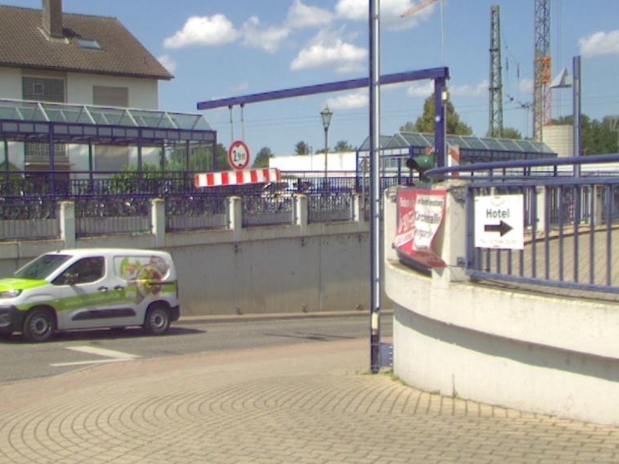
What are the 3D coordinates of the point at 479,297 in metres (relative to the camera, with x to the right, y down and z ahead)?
(1.35, 0.50, 6.45)

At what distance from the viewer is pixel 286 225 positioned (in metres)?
23.5

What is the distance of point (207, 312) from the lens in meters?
21.3

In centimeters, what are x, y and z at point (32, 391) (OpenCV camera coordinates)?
(-309, 171, 862)

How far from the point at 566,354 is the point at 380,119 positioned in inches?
174

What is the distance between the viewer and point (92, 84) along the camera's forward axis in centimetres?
3786

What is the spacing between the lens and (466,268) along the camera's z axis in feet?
22.7

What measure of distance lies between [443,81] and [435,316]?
6.81 meters

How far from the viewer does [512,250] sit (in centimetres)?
631

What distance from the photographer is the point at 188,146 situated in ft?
83.9

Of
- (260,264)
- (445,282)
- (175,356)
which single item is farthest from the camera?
(260,264)

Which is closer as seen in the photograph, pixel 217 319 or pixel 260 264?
pixel 217 319

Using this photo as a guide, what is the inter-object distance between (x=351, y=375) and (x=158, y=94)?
107 feet

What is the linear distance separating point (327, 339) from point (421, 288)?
10.4 m

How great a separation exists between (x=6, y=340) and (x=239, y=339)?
4687 mm

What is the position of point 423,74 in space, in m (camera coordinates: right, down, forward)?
(1.85, -2.48, 13.28)

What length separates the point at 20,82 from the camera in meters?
35.7

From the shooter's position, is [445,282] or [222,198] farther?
[222,198]

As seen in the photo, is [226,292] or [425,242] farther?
[226,292]

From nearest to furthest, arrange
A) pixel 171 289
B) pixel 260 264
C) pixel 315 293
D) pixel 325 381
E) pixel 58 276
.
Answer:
pixel 325 381 → pixel 58 276 → pixel 171 289 → pixel 260 264 → pixel 315 293

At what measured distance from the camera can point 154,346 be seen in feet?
48.7

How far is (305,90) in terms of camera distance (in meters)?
14.7

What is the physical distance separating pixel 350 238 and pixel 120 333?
32.9 ft
